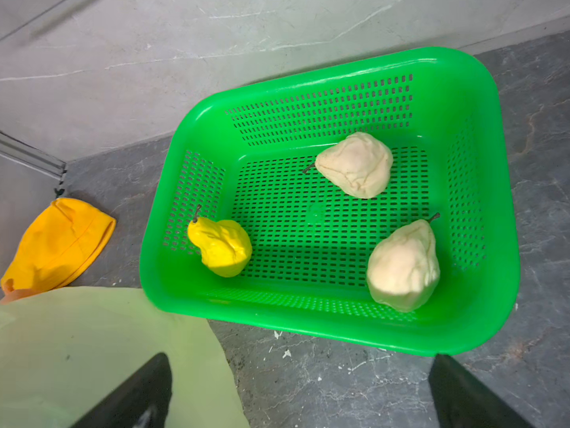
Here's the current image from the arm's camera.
Q1. How far back from the lens is the yellow pear near 222,247 (centimeters)? Tell me briefly.
A1. Close to 34cm.

Q2. What's the distance to the point at 498,215 from the camera position (centimeters)? Tell me briefly.
A2. 19cm.

Q3. What depth would a depth sensor at the camera report for the point at 61,280 (centimeters)? Tell me briefly.
A3. Somewhere near 54cm.

Q4. Taking the point at 137,71 as the closer one, how much farther is the point at 40,129 (centimeters)? Tell me briefly.
A4. Looks like 16cm.

Q5. Tell me the distance from the viewpoint to the point at 110,210. (in centimeters) Tell me briefly.
A5. The camera is 56cm from the point at 110,210.

Q6. Depth to the point at 491,93, please. (in centimeters) Tell me briefly.
A6. About 21cm from the camera.

